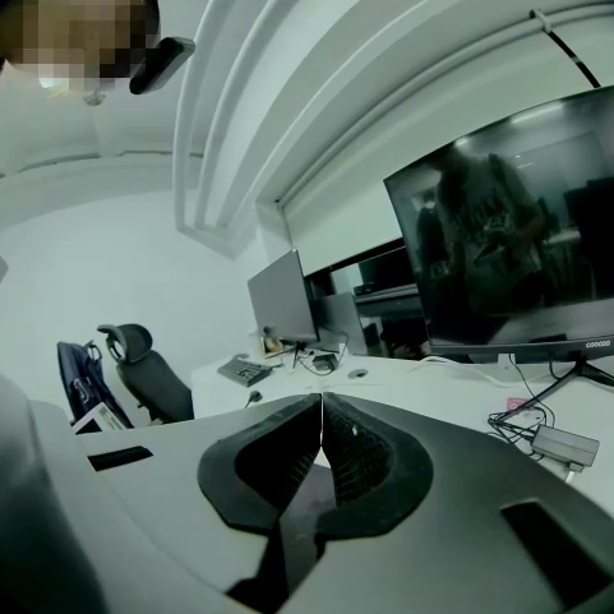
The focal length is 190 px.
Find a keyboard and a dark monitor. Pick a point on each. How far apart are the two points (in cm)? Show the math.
Keyboard: pixel (243, 372), depth: about 78.3 cm
Dark monitor: pixel (280, 301), depth: about 83.8 cm
Difference across the image: about 35.1 cm
Depth difference = 83.8 - 78.3 = 5.5 cm
Distance = sqrt(difference across the image^2 + depth difference^2) = sqrt(35.1^2 + 5.5^2) = 35.5 cm
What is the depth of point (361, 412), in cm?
7.9
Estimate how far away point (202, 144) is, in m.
1.696
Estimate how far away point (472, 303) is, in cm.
27.1
